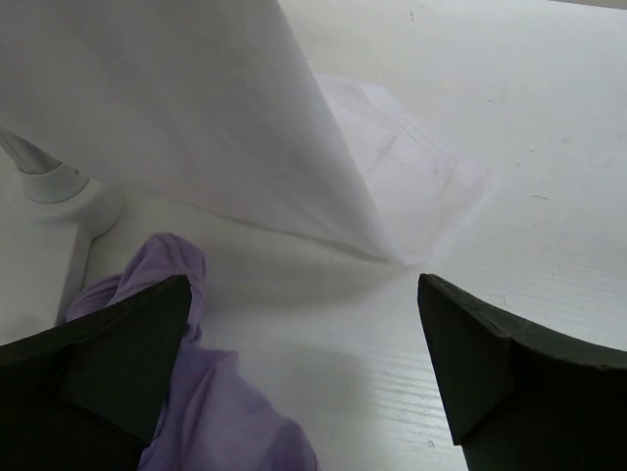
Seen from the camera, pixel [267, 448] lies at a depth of 152mm.
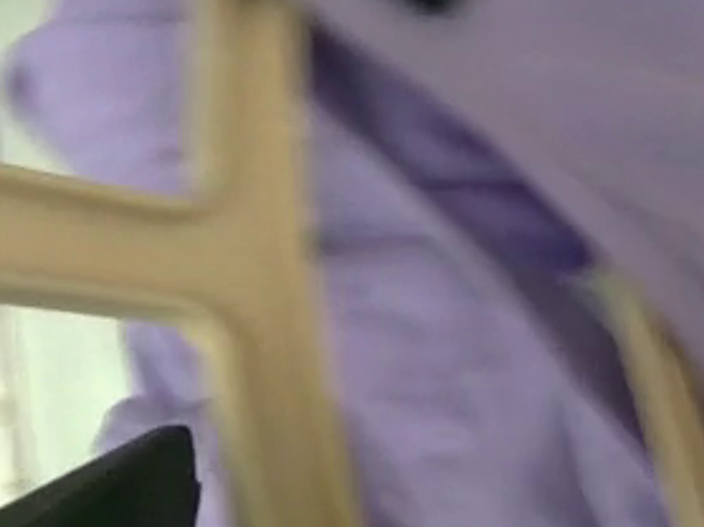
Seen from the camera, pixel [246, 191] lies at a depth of 140mm.
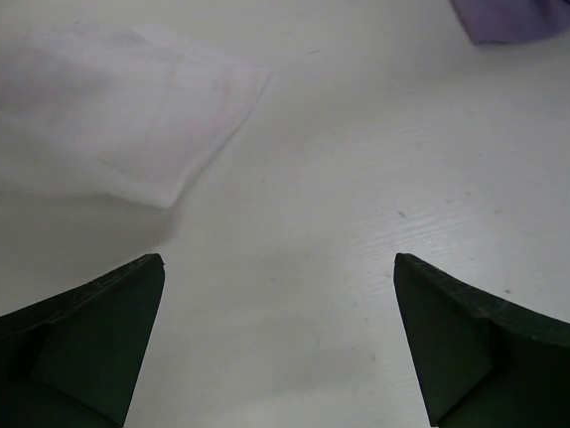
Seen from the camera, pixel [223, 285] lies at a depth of 238mm.
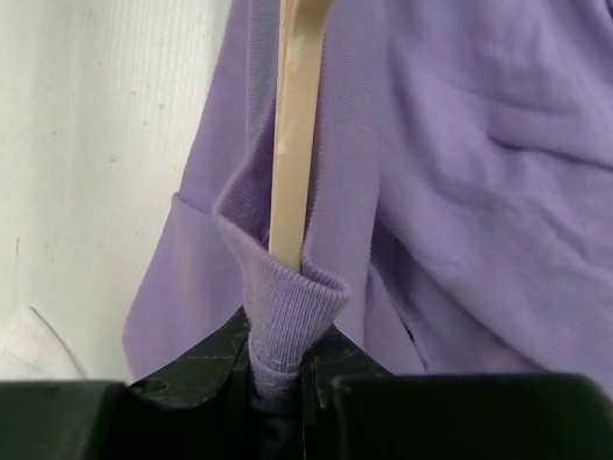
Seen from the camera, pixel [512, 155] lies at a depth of 189mm.
